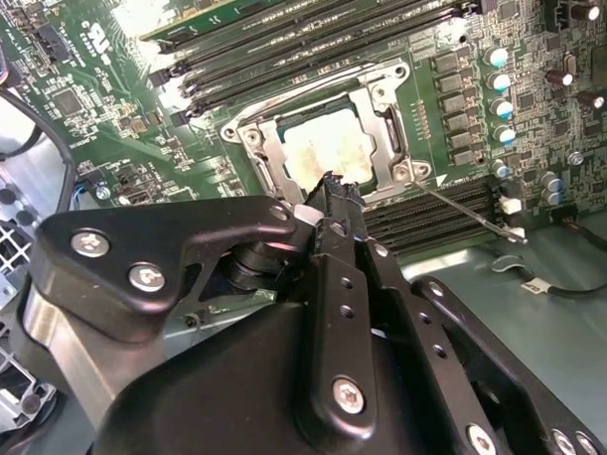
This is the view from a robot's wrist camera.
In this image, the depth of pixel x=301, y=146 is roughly 8.2 inches.
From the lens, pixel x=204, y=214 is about 3.8 inches away.
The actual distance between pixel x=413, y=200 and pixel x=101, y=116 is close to 7.1 inches.
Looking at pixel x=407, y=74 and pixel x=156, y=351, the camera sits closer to pixel x=156, y=351.
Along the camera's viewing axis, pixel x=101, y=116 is 8.3 inches out.
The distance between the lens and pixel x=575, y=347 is 7.0 inches.
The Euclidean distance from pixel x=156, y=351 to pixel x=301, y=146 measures 6.0 inches.
